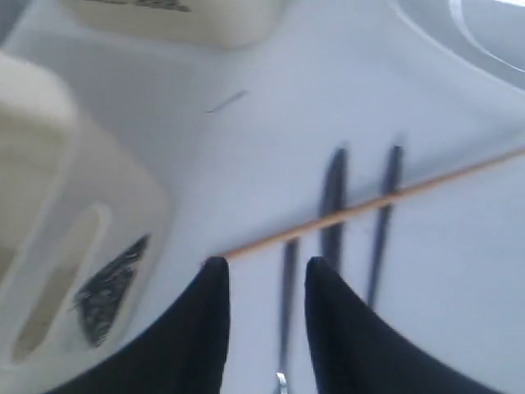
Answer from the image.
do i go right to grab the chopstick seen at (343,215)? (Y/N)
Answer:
Y
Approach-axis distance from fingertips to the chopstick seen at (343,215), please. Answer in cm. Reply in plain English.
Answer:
Approximately 16.3 cm.
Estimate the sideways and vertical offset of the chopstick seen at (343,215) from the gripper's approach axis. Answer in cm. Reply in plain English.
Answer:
Move the gripper 5.8 cm to the right and 5.5 cm down.
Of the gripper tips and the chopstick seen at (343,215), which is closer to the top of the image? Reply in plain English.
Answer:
The chopstick seen at (343,215) is nearer the top of the image than the gripper tips.
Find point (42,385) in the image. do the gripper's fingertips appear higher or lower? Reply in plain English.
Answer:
The gripper's fingertips are higher in the image.
